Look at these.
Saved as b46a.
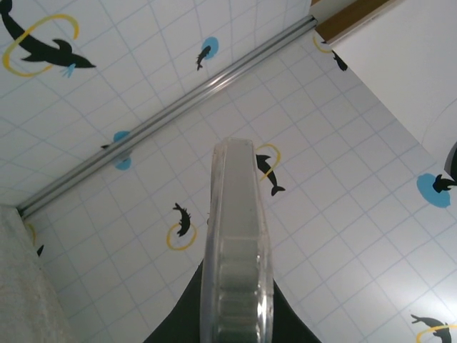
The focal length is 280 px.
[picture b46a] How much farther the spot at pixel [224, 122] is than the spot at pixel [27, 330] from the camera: 267 millimetres.
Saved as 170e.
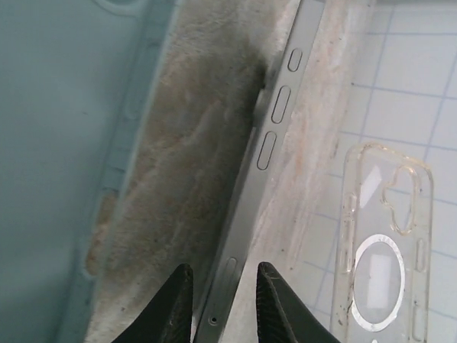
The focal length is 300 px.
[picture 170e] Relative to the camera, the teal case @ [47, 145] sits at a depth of 65 millimetres.
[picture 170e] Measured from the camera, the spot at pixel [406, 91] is 448 millimetres away.
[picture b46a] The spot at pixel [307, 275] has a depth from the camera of 666 millimetres.
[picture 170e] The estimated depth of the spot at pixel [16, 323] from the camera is 68 millimetres.
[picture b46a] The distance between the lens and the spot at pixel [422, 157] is 717 millimetres.
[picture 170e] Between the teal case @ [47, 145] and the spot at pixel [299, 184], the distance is 237 millimetres.
